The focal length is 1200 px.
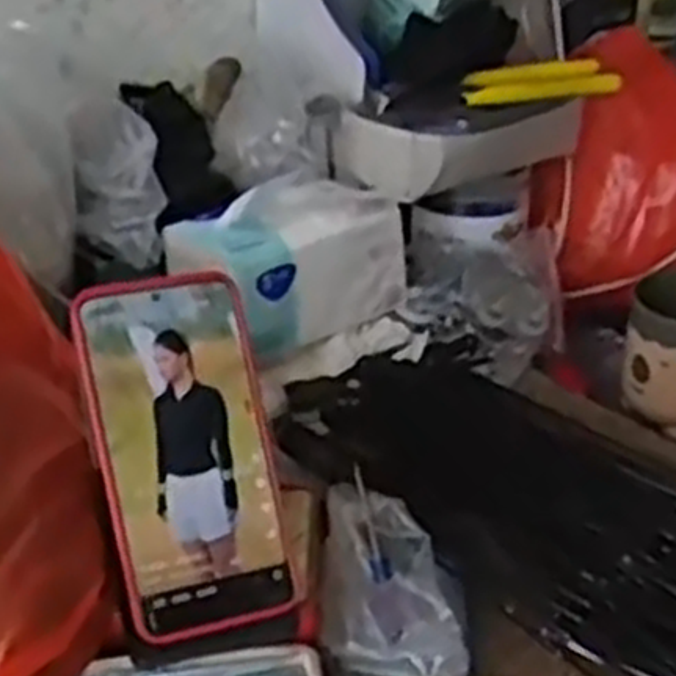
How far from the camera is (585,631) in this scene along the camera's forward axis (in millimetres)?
602

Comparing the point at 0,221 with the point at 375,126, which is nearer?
the point at 0,221

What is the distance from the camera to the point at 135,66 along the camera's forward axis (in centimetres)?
95.9

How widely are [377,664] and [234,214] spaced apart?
33.4 cm

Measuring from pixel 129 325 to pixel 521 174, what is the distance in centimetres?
48.2

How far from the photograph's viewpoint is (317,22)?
949 mm

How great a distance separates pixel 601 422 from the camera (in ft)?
2.60

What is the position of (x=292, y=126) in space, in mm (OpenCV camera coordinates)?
(-31, -148, 861)

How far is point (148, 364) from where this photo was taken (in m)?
0.56

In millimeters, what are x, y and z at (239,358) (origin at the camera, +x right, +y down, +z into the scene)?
(-47, 10, 577)

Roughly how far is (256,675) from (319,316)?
1.036 feet

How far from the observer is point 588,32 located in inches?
43.10

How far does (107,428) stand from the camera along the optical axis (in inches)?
21.79

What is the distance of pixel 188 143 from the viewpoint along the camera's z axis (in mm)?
934

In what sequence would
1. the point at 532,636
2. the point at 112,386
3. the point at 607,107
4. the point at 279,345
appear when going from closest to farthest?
1. the point at 112,386
2. the point at 532,636
3. the point at 279,345
4. the point at 607,107

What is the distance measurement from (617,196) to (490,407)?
11.33 inches

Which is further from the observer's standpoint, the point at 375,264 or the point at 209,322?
the point at 375,264

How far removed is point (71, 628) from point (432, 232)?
1.730 feet

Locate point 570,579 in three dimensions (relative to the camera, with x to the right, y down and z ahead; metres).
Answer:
(0.126, 0.131, 0.636)

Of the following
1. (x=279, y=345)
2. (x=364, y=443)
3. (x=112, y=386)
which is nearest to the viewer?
(x=112, y=386)

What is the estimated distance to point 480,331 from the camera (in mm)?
892

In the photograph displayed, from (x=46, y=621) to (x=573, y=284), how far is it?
65.0 cm

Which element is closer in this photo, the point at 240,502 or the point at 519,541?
the point at 240,502
